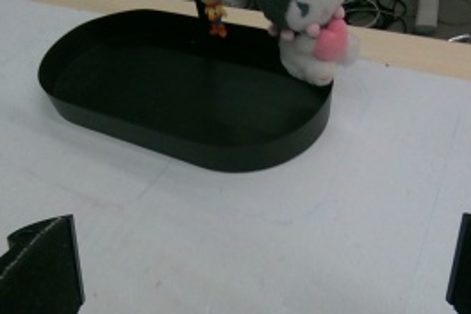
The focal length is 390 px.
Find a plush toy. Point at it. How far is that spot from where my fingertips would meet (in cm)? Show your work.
Where the fingertips would meet: pixel (253, 236), depth ≈ 11.2 cm
Plush toy: pixel (318, 45), depth ≈ 28.1 cm
Ahead = object depth - fingertip depth = 28.1 - 11.2 = 16.9 cm
Right of the fingertips ≈ 6.1 cm
Down from the fingertips ≈ -12.9 cm
Distance = √(ahead² + right² + down²) = √(16.9² + 6.1² + (-12.9)²) = 22.1 cm
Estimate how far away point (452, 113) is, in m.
0.318
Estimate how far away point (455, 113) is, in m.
0.317
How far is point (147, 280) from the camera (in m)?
0.267
